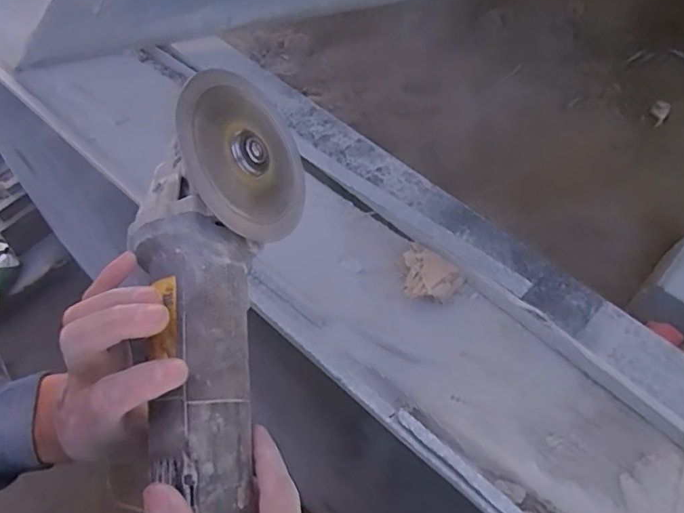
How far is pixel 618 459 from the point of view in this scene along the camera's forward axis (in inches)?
18.59

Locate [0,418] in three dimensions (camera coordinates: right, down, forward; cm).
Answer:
(-21.9, 10.4, 32.3)

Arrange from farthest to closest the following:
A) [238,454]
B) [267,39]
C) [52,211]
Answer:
[52,211]
[267,39]
[238,454]

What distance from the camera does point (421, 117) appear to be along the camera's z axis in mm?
779

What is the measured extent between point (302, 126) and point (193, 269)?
1.435 feet

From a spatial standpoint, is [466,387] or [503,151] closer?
[466,387]

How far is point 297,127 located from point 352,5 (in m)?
0.292

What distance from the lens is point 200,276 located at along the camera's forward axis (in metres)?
0.290

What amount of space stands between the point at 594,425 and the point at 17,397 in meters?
0.449

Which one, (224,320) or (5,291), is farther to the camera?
(5,291)

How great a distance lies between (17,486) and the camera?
1.188 m

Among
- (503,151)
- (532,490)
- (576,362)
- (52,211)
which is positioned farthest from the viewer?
(52,211)

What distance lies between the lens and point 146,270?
0.312m

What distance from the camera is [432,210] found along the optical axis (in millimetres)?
601

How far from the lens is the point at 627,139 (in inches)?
30.56

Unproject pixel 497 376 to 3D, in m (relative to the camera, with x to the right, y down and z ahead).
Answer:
(0.137, 0.107, 0.511)

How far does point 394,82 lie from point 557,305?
0.418 m

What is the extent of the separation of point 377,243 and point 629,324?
0.785 feet

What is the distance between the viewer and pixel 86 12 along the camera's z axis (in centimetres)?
68.3

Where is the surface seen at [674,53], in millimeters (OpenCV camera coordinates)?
(495, -308, 864)

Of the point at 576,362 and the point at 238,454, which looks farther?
the point at 576,362

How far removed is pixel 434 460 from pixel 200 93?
1.081 feet

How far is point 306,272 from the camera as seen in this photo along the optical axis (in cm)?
55.2
